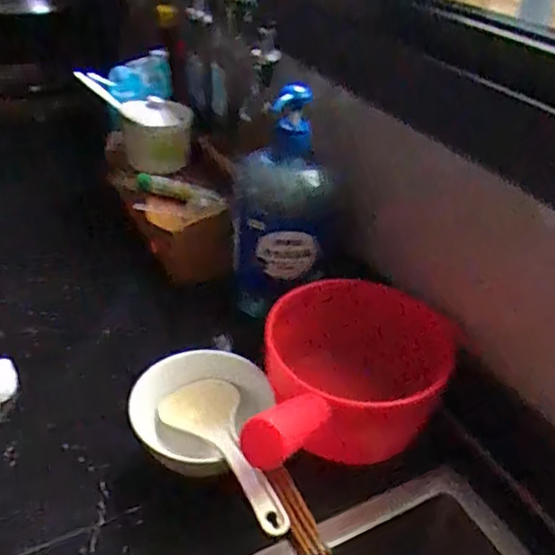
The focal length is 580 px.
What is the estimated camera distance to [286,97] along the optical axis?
597 millimetres

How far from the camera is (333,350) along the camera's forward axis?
63.4cm

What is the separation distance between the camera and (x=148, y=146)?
0.900 metres

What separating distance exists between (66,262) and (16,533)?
42.2 cm

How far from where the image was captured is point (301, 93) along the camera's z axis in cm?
59.8

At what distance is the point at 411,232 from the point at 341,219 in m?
0.085

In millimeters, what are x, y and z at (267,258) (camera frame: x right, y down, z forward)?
(-12, -22, 671)

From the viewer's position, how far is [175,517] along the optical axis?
494mm

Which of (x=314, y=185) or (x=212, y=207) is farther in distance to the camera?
(x=212, y=207)

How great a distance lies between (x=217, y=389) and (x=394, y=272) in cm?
25.8

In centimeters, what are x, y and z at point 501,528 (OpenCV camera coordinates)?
(21.3, 23.8, 55.4)

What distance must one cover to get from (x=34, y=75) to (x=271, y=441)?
127.8 cm

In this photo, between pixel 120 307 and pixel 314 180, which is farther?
pixel 120 307

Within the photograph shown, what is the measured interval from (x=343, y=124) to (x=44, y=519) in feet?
1.534

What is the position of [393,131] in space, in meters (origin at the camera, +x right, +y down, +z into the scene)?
(0.123, -0.155, 0.621)

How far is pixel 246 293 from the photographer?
73.1cm

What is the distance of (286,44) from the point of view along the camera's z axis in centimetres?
68.7

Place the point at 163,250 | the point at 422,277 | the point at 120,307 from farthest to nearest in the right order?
the point at 120,307 > the point at 163,250 > the point at 422,277

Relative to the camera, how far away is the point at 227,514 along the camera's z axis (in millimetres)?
495

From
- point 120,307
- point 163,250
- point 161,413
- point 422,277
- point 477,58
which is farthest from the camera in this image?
point 120,307

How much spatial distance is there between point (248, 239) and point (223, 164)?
186mm

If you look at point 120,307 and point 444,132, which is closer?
point 444,132

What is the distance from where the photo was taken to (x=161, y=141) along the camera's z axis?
89.0 centimetres
